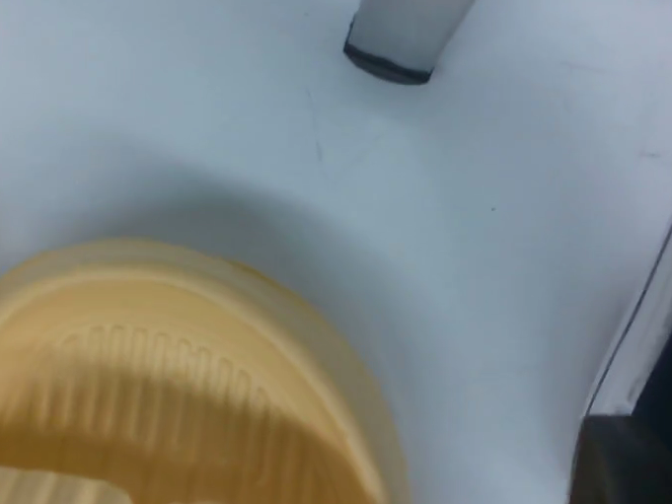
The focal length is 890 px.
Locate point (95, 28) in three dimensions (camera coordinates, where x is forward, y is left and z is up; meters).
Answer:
(0.207, 0.056, 0.052)

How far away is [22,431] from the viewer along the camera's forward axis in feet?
0.557

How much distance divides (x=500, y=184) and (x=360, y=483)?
79mm

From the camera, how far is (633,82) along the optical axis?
217 mm

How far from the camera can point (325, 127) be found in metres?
0.209

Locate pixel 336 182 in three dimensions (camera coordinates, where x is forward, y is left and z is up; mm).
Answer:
(207, 0, 16)

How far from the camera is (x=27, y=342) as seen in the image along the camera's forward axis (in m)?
0.173

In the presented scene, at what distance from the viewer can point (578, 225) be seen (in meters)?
0.212

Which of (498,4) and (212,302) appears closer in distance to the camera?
(212,302)

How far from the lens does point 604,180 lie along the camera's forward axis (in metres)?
0.213

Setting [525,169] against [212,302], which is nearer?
[212,302]

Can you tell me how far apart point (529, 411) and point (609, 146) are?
6.6cm

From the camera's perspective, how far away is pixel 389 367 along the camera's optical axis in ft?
0.669

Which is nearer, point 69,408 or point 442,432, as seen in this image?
point 69,408

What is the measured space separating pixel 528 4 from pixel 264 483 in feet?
0.423

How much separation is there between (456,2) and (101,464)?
0.110 m

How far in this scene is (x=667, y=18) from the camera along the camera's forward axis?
21.9 cm

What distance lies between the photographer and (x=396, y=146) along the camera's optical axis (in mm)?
210

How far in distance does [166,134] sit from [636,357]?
121 mm

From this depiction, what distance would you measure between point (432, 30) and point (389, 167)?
1.43 inches

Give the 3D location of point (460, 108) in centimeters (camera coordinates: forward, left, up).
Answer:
(21.2, -3.0, 3.4)
